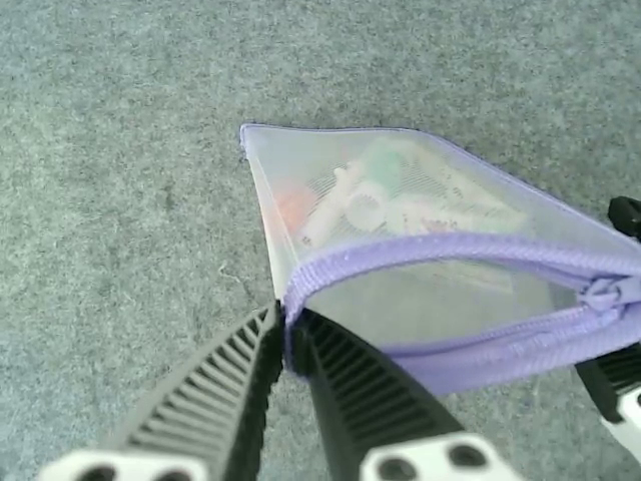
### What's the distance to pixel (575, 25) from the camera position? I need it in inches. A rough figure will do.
Around 13 inches

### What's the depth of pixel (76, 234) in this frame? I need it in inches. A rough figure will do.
Around 12 inches

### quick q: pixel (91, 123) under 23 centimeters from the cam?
No

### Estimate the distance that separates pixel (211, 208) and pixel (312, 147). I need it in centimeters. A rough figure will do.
Around 8 centimeters

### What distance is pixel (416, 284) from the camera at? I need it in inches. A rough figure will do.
Around 11 inches

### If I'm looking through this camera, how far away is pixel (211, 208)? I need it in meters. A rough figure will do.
Around 0.31 meters

